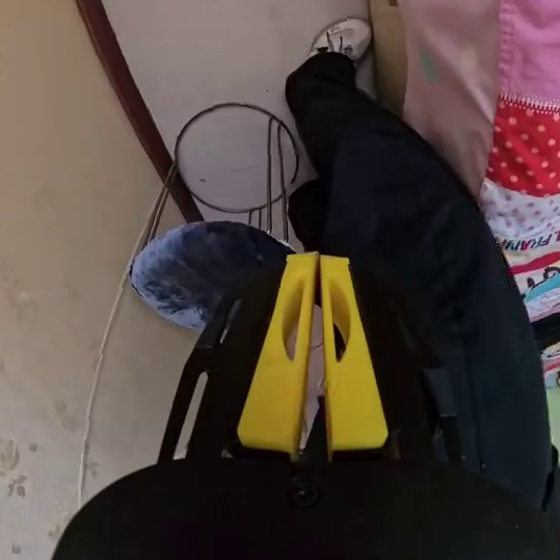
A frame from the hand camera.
Looking at this photo, what's the depth of the surface at (549,183) (millimetres)?

about 236 mm

Which object has the greater depth, the surface at (215,233) or the surface at (122,384)?

the surface at (122,384)

Give me the range from the camera to the surface at (183,51). [millimetres]

about 634 mm

What's the depth to the surface at (191,18) (millimetres)?

about 561 mm

Which one is farther, camera-wise: the surface at (433,54) or the surface at (91,423)?

the surface at (91,423)

